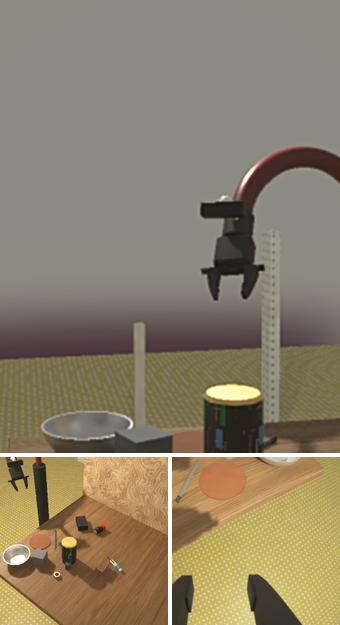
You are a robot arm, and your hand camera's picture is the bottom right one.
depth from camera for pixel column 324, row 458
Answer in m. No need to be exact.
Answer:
1.59
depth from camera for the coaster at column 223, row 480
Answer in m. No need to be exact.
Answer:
0.33
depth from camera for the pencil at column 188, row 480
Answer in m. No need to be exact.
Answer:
0.32
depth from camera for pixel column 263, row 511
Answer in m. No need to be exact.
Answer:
1.31
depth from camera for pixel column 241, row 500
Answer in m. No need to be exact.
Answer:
0.32
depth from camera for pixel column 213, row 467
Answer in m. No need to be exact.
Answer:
0.34
